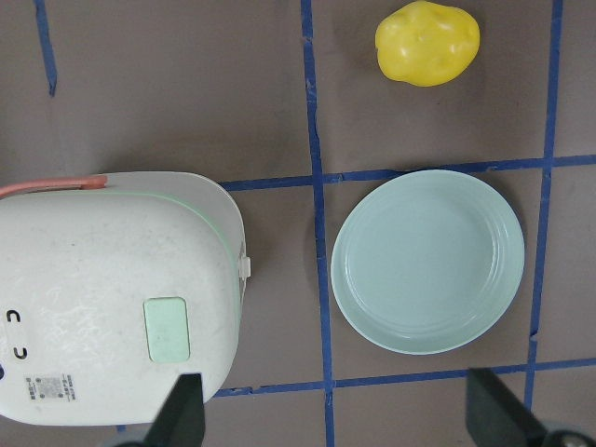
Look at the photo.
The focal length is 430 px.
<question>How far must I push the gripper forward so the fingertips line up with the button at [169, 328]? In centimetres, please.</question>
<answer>11.2</answer>
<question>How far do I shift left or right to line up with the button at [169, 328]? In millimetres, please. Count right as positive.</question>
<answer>-96</answer>
